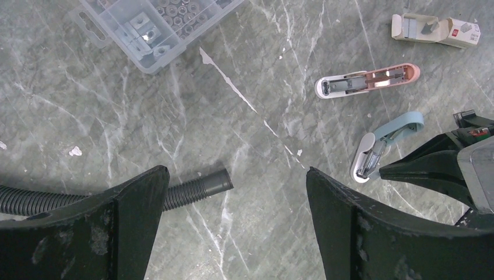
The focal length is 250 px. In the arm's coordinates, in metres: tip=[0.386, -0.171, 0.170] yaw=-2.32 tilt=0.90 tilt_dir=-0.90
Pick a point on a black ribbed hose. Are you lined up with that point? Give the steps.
Black ribbed hose: pixel (23, 202)
Spot straight below the gripper: (217, 155)
Offset right in the picture ≈ -0.191 m
Offset up in the picture ≈ -0.045 m
Picture right, in the arm's axes = (cos(yaw), sin(yaw)) = (cos(-2.32), sin(-2.32)) = (-0.681, -0.732)
Picture up, in the arm's axes = (-sin(yaw), cos(yaw)) = (0.732, -0.681)
Move = offset right × picture right + offset up × picture up = -0.191 × (-0.681, -0.732) + (-0.045) × (0.732, -0.681) = (0.097, 0.170) m
Goal = tip + move = (0.386, -0.171) + (0.097, 0.170) = (0.483, -0.001) m
Distance to move = √(0.097² + 0.170²) = 0.196 m
Lined up (within 0.02 m)? 0.196 ≥ 0.02, so no
